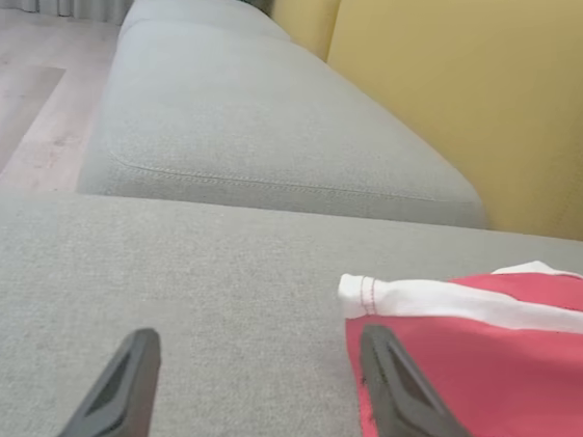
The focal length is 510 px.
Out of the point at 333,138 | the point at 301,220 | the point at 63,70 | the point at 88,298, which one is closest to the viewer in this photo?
the point at 88,298

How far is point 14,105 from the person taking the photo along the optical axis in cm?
169.8

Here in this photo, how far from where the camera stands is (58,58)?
7.832 feet

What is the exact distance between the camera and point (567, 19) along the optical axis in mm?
731

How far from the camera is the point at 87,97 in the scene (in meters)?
1.96

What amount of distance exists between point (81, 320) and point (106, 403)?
209 millimetres

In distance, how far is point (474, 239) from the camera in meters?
0.50

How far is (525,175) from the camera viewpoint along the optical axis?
75.1cm

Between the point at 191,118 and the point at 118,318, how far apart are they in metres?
0.47

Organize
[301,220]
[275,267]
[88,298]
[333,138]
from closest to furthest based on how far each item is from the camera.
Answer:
[88,298] < [275,267] < [301,220] < [333,138]

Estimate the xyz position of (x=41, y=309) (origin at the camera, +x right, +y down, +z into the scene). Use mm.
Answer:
(-140, 50, 270)

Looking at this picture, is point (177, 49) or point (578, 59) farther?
point (177, 49)

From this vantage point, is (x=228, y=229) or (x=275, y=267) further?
(x=228, y=229)

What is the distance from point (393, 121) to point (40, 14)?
3.21 meters

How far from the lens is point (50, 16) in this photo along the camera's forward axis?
337.3 cm

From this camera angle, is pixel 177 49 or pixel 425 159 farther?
pixel 177 49

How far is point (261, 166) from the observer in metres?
0.65

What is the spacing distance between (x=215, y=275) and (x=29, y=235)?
0.444ft

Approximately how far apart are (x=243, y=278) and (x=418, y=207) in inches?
16.46

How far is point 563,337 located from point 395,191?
18.84 inches

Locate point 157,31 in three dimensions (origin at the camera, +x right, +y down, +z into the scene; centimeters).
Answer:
(-33.0, -45.4, 129.9)

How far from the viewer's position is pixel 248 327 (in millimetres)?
290

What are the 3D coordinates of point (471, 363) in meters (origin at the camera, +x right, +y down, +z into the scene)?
(0.080, 0.064, 0.223)
